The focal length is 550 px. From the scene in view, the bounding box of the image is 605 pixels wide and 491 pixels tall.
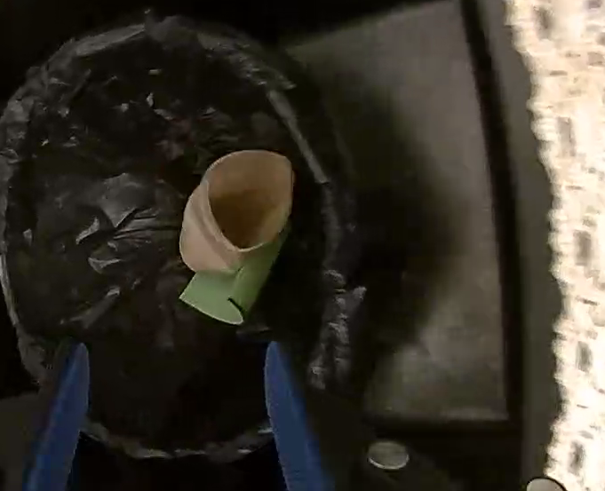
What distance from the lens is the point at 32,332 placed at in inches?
12.76

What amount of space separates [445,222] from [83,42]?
24.0cm

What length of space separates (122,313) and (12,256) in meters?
0.092

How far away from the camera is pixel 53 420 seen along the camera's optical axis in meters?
0.085

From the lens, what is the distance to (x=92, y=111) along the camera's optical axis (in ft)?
1.057

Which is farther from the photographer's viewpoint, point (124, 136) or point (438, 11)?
point (124, 136)

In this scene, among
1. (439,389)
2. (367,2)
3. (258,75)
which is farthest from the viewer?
(439,389)

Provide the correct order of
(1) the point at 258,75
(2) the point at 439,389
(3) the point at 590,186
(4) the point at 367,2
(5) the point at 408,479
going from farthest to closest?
1. (2) the point at 439,389
2. (4) the point at 367,2
3. (1) the point at 258,75
4. (3) the point at 590,186
5. (5) the point at 408,479

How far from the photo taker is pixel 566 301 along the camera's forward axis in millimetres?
146

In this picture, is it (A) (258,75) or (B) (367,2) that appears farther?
(B) (367,2)

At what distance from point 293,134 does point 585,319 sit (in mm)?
145

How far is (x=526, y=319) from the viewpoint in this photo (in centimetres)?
15.2

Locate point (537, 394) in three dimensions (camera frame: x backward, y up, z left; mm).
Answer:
(-151, -44, -73)

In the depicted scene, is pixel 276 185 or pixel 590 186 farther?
pixel 276 185

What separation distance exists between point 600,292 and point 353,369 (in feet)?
0.412

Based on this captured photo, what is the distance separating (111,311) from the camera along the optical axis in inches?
14.91

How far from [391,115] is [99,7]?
19.2 centimetres

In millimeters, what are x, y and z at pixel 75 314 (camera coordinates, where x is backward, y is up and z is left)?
(-357, -50, 158)

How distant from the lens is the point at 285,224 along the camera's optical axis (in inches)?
14.00

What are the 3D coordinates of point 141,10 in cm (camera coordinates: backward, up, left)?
(-25.4, 12.2, 7.9)

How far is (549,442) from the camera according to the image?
5.92 inches

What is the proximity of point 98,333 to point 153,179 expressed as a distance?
4.74 inches

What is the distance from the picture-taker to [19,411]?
8.4cm
